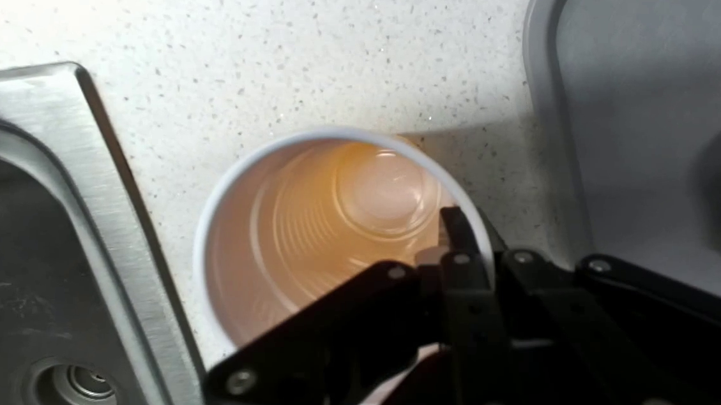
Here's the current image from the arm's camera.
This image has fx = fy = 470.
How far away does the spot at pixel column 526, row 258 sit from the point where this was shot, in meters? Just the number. 0.126
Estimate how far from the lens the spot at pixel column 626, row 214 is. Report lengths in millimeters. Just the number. 268
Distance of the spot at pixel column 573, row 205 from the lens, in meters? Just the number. 0.267
